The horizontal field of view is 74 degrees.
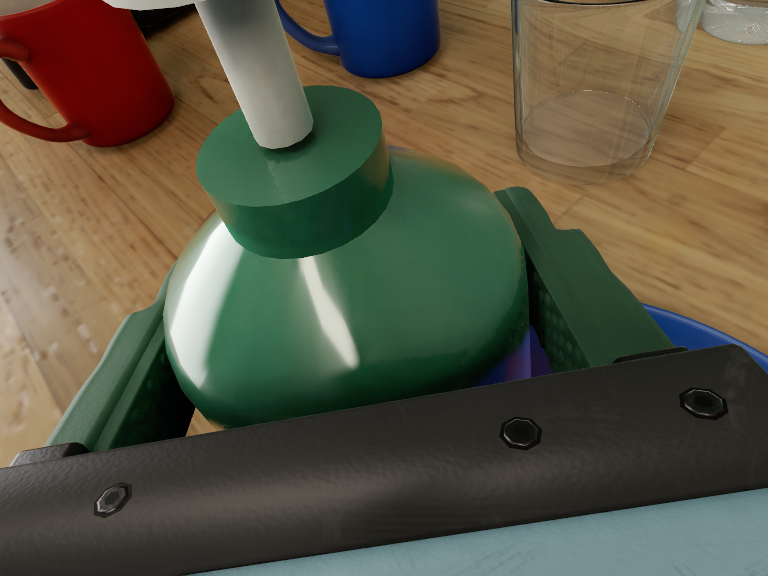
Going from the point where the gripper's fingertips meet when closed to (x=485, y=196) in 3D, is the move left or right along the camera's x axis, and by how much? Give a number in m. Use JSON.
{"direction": "right", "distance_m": 0.030}

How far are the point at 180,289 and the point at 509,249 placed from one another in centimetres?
6.6

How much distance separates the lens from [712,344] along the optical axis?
0.18 metres

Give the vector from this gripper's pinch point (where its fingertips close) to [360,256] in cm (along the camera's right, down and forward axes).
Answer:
(0.4, 0.7, -6.8)

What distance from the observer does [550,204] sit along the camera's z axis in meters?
0.26

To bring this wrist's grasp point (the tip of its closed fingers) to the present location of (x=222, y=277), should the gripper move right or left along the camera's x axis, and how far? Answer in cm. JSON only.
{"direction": "left", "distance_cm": 2.1}

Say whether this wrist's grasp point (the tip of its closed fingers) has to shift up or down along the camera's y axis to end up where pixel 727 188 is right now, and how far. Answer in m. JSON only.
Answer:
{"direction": "up", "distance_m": 0.036}

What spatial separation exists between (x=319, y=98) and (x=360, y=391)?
52 mm

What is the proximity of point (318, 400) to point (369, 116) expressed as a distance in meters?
0.05

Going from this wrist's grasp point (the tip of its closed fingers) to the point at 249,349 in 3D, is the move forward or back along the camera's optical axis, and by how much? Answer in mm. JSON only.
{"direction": "back", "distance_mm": 65}

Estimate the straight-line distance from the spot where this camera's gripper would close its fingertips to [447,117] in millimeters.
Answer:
196

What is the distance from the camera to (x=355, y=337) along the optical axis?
8.4 centimetres

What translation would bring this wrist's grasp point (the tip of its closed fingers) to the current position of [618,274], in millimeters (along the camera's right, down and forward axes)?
(112, 6, 71)

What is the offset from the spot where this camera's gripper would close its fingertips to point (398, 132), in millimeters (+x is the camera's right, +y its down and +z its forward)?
(17, -85, 164)

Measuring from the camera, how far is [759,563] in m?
0.04

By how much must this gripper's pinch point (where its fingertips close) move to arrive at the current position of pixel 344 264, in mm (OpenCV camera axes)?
(2, 8, -68)

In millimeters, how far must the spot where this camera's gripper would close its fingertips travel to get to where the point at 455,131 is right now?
183

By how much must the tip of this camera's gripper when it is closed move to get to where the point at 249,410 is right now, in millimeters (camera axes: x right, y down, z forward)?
(-15, 33, -64)

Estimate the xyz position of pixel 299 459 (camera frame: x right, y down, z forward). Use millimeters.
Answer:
(-10, 21, 62)

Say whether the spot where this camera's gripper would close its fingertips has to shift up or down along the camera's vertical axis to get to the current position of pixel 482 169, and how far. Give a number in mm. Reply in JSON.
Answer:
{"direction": "up", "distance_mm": 54}
